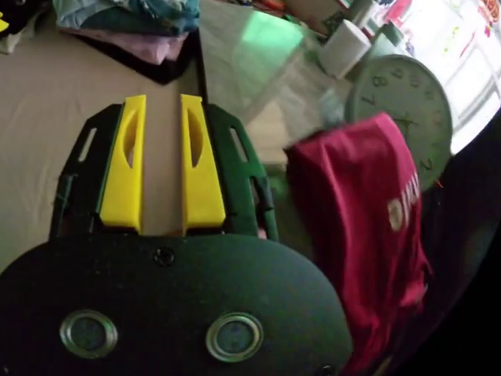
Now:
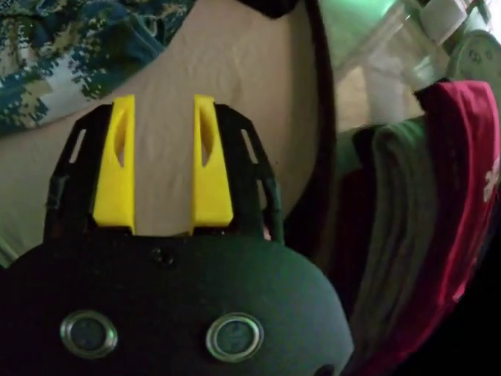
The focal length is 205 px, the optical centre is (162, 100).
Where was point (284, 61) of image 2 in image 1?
[169, 124]
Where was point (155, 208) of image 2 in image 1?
hidden
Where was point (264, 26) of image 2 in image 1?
[154, 91]
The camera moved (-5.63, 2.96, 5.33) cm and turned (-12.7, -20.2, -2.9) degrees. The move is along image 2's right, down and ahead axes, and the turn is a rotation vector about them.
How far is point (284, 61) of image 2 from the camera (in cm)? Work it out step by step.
Same point in image 1: (169, 124)
Lens distortion: too large to triangulate
Depth ≈ 29.5 cm
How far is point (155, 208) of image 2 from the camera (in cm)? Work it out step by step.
Same point in image 1: hidden, so can't triangulate
Depth ≈ 25.0 cm
